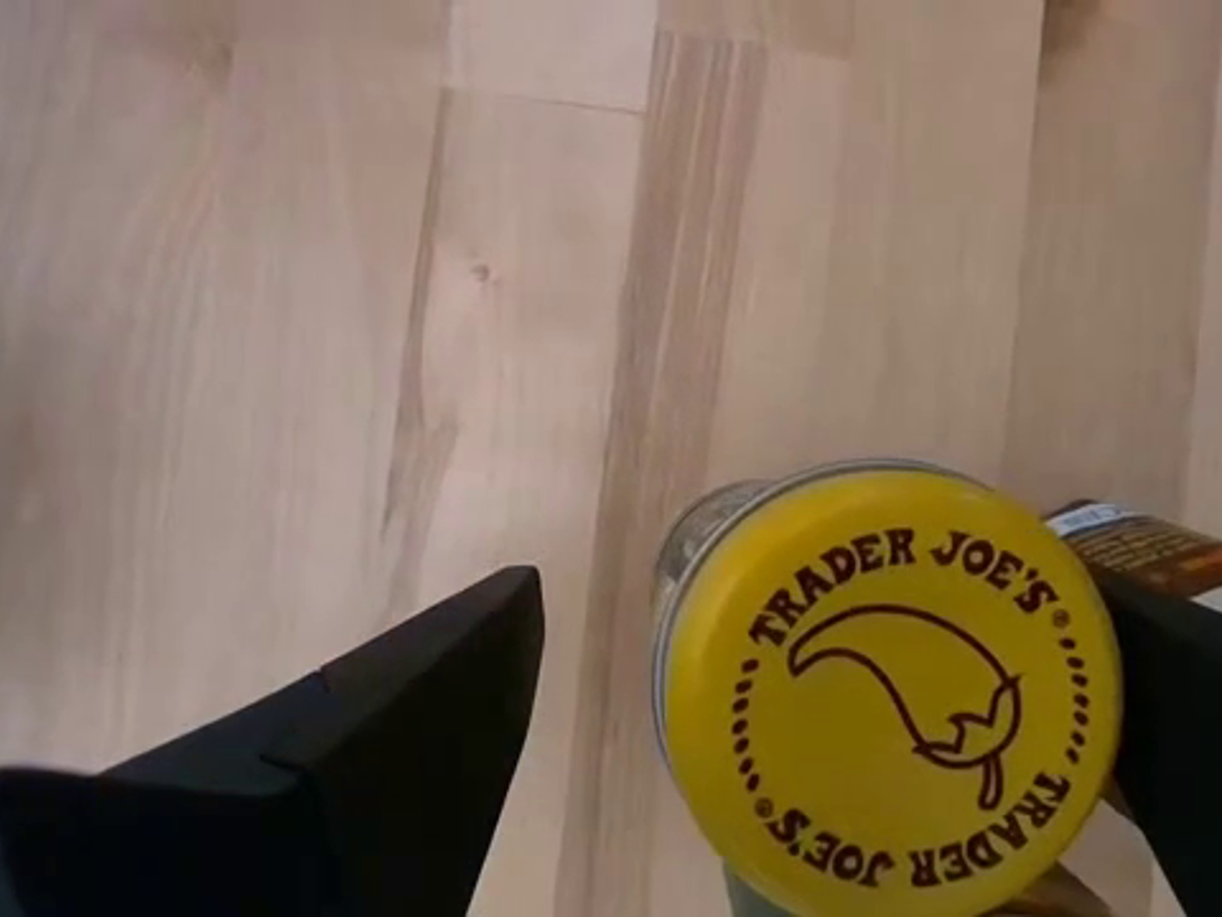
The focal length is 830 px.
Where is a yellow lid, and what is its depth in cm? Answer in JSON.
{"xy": [892, 671], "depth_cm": 8.3}
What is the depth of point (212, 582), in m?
0.179
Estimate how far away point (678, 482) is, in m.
0.189
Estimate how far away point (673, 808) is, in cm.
18.5
